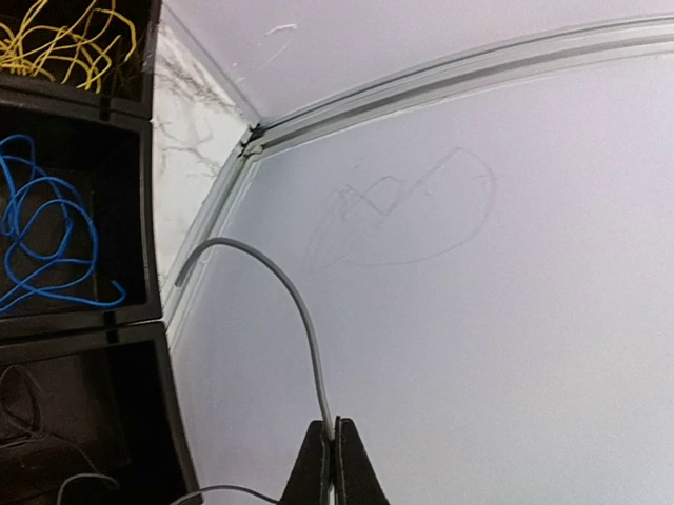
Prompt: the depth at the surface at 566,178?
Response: 8.2in

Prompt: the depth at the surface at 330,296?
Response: 10.3in

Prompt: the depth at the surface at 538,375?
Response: 6.1in

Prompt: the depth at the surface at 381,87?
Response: 13.8in

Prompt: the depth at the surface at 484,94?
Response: 11.9in

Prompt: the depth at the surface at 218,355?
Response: 11.3in

